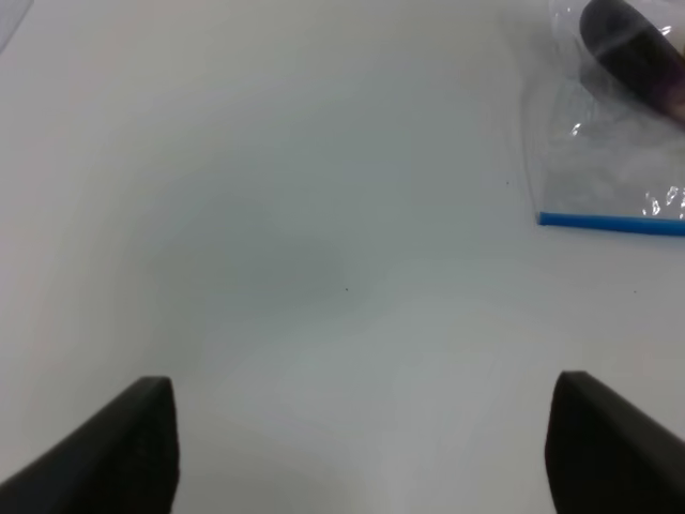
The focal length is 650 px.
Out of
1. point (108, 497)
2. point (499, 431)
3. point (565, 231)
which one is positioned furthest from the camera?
point (565, 231)

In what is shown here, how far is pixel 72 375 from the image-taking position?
0.35 m

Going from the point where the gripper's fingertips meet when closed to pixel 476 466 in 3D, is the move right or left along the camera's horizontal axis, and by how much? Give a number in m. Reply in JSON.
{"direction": "right", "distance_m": 0.060}

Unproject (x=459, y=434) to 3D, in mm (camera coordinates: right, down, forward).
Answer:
(57, 89, 334)

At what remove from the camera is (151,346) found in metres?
0.36

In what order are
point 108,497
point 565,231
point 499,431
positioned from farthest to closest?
point 565,231 > point 499,431 > point 108,497

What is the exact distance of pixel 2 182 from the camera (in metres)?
0.44

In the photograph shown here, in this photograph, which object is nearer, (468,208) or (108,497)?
(108,497)

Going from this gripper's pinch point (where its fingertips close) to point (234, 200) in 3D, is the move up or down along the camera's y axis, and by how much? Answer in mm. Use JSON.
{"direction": "up", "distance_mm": 70}

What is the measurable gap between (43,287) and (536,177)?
323 mm

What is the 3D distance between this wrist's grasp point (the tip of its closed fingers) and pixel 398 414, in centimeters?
22.4

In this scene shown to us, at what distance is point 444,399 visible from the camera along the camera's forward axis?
346 mm

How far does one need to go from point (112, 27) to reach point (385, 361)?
1.249 feet

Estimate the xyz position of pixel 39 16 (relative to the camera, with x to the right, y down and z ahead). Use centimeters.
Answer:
(-26.2, -20.7, 55.4)

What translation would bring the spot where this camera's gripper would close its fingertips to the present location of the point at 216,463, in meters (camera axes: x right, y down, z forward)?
(-0.069, 0.070, 0.200)

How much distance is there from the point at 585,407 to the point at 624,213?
35.5cm

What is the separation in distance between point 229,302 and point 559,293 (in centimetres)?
19.6

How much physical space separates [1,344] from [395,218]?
0.793 ft

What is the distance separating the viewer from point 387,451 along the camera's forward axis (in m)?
0.33

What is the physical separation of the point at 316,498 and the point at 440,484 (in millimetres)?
61

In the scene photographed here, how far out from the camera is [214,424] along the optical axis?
336 millimetres

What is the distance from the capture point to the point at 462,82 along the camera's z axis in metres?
0.51

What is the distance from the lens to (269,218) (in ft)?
1.38

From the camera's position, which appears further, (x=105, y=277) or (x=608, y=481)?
(x=105, y=277)

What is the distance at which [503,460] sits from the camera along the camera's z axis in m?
0.33

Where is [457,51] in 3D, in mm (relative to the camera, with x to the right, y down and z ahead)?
(89, -170, 532)

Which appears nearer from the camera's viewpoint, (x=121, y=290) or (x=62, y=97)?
(x=121, y=290)
